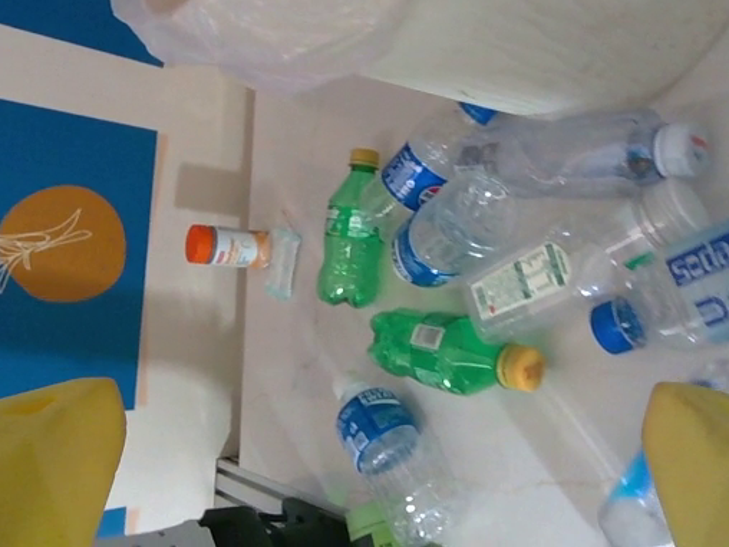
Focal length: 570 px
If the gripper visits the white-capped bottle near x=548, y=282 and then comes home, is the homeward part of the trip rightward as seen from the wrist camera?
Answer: no
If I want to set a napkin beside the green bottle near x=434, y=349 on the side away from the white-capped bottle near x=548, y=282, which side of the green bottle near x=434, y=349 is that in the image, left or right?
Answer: left
